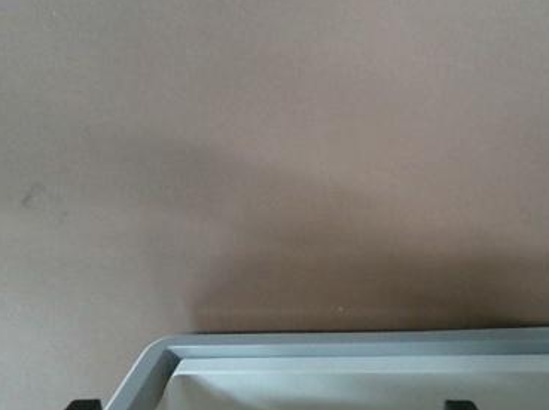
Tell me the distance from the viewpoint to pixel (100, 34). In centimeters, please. about 28 cm
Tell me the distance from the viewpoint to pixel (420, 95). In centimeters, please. about 25 cm
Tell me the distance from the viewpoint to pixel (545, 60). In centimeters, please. about 23 cm
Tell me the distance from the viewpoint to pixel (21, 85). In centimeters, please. about 30 cm
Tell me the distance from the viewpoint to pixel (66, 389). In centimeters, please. about 38 cm
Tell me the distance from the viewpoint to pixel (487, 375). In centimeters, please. about 27 cm
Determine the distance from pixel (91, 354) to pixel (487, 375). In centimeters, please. about 23 cm
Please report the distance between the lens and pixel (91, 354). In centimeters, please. about 36 cm
